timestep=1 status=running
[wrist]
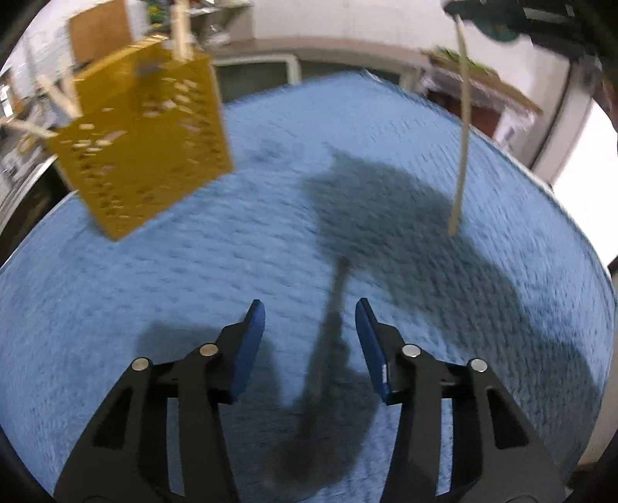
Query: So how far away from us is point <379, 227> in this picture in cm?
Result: 19 centimeters.
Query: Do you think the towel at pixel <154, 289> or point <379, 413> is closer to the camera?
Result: Point <379, 413>.
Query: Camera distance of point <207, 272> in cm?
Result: 17 centimeters.
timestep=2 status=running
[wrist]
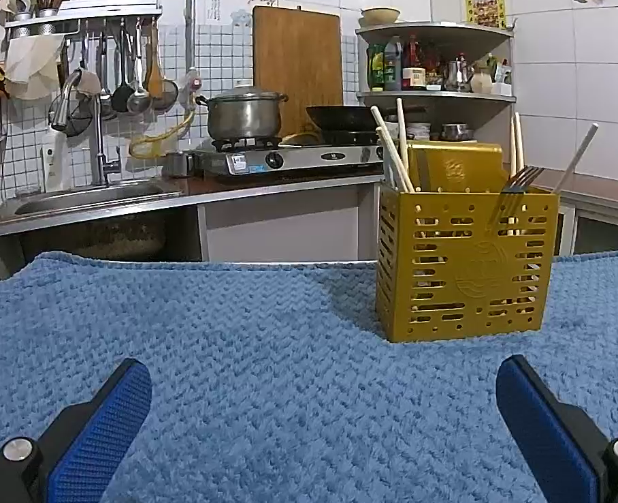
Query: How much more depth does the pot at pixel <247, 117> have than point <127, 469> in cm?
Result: 106 centimeters.
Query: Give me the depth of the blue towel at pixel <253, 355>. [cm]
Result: 33 centimeters.
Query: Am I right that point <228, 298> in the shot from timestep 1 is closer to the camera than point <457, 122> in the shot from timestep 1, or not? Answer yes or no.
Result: Yes.
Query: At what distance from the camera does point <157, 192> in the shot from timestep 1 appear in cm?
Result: 19 centimeters.
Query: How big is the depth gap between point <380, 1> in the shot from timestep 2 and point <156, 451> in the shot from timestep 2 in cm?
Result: 162 centimeters.
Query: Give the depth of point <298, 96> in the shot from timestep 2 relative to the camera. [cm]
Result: 172 centimeters.
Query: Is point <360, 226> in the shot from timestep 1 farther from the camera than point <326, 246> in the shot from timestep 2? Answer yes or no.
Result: No.
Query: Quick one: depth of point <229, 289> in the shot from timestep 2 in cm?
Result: 46 centimeters.
